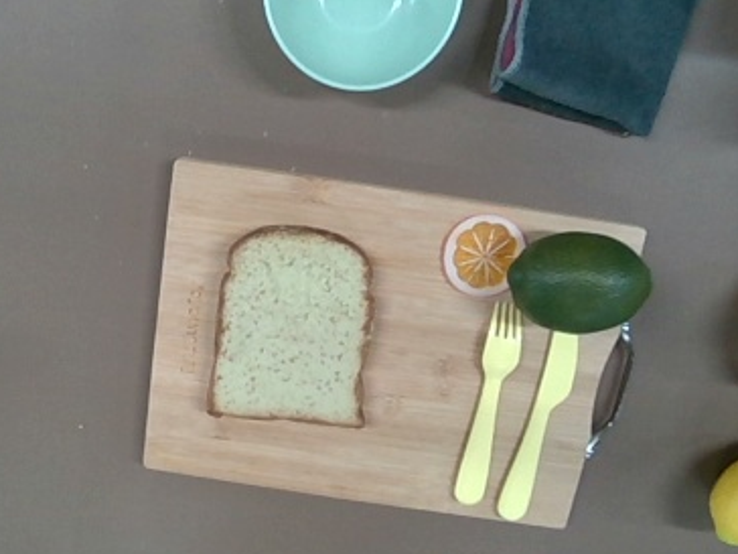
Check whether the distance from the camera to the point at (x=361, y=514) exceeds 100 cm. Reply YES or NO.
NO
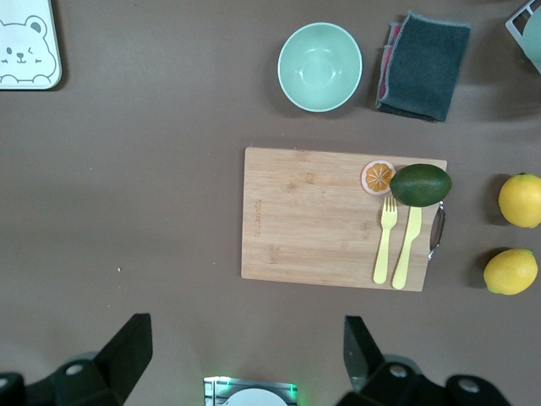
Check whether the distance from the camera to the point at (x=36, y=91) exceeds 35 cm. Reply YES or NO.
YES
